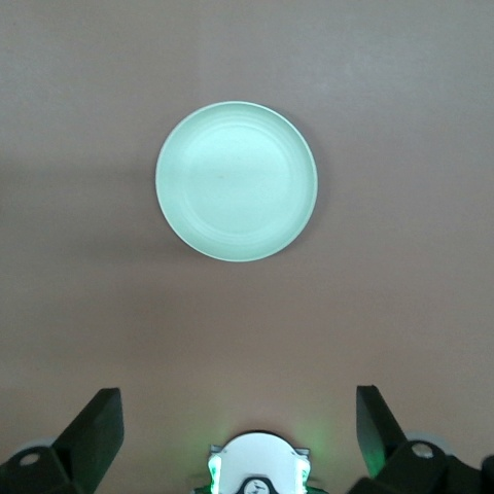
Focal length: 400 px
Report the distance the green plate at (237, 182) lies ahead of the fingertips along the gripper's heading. 16.7 in.
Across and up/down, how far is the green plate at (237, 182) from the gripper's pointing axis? 1.0 in left, then 4.2 in up.
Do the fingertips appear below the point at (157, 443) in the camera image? No.
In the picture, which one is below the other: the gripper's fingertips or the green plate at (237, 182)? The gripper's fingertips.
